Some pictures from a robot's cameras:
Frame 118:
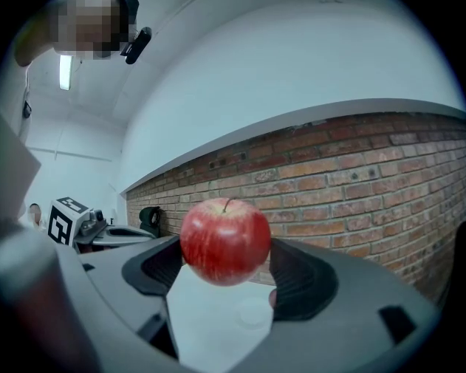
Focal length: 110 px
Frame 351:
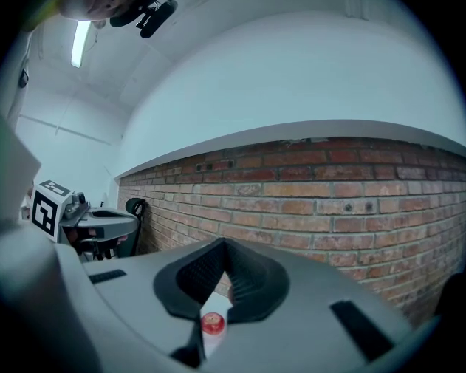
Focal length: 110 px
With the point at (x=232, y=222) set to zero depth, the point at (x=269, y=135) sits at -11 cm.
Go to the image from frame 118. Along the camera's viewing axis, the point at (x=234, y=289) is 41 cm out.
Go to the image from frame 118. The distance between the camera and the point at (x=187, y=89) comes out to 60 cm.
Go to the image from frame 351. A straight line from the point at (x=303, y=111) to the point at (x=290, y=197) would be 27 cm long.
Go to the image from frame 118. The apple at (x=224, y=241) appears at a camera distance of 6 cm.
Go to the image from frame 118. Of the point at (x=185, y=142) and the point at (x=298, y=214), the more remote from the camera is the point at (x=185, y=142).
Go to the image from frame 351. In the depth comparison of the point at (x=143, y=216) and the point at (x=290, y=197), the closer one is the point at (x=290, y=197).
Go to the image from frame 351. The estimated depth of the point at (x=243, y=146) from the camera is 47 cm.
